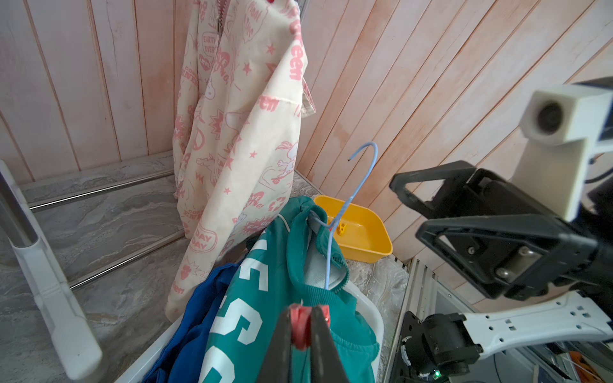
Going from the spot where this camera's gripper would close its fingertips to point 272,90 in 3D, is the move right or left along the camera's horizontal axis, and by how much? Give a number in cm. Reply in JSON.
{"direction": "left", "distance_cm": 2.1}

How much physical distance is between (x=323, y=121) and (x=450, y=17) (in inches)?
15.31

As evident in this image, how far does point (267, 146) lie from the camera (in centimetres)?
18.6

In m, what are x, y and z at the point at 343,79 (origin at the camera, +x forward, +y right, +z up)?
(0.658, 0.131, 0.335)

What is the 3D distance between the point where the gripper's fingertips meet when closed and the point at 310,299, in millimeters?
151

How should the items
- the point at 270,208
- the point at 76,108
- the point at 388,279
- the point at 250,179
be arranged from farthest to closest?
the point at 388,279 > the point at 76,108 > the point at 270,208 > the point at 250,179

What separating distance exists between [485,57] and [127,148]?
86.0 centimetres

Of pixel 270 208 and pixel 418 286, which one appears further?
pixel 418 286

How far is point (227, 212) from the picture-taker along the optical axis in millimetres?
219

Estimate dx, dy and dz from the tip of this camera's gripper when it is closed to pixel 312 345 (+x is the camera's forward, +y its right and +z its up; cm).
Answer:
(-2.2, 0.4, 0.3)

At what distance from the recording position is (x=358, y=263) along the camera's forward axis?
0.593m

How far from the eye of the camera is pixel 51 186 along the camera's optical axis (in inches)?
16.09

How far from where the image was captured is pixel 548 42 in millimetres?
429

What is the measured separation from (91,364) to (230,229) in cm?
23.1

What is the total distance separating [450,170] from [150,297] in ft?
1.493

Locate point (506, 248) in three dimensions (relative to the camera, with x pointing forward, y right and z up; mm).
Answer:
(151, 145, -34)

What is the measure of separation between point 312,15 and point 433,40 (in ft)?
1.132

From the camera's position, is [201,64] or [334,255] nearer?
[334,255]

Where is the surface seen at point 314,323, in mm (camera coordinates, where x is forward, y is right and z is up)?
(82, 5, -46)

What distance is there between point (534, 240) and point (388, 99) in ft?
1.847

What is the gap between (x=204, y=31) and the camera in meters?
0.362

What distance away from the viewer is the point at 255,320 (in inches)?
9.79

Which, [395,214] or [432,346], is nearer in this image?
[432,346]

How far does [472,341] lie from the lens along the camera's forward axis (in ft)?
1.209

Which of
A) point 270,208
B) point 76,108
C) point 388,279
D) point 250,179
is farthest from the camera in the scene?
point 388,279

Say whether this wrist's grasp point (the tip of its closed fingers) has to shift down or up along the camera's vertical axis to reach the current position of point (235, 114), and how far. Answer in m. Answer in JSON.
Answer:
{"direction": "up", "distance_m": 0.123}

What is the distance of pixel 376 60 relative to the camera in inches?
23.50
